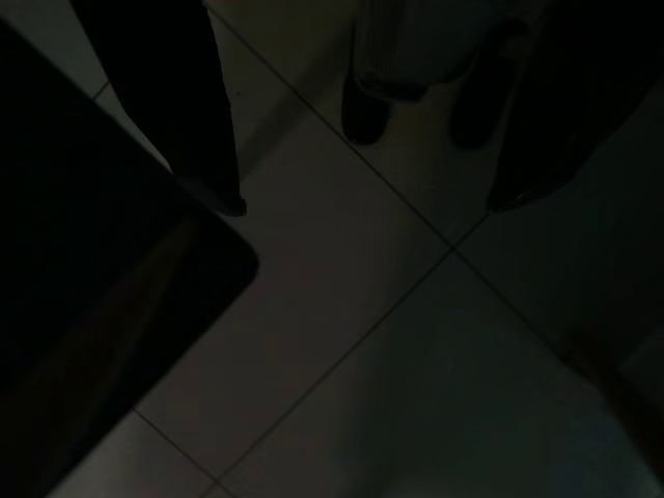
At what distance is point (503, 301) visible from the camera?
2.151 ft

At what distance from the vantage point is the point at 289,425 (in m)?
0.72

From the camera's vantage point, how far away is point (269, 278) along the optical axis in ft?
2.16

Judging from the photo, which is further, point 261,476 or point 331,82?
point 261,476

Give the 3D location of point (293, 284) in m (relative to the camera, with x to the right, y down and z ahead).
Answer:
(-0.063, 0.046, 0.660)

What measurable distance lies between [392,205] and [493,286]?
0.21 metres

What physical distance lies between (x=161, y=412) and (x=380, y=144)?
58.9 centimetres

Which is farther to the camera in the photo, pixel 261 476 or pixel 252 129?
pixel 261 476

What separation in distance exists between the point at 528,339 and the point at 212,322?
51.9 centimetres

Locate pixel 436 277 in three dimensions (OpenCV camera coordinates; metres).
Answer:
(0.164, 0.034, 0.651)

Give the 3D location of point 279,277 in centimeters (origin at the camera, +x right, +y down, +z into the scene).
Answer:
(-8.4, 3.4, 65.7)

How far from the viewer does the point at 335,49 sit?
58.4 centimetres

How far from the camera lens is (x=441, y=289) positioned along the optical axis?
655mm

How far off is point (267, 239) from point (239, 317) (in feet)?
0.46

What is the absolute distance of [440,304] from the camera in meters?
0.66

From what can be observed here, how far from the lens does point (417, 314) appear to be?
2.185 ft

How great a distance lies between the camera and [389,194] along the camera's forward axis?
2.053 feet

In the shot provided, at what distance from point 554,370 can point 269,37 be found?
2.254 ft

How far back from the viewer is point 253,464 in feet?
2.44

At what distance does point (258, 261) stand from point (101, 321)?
36.4 cm
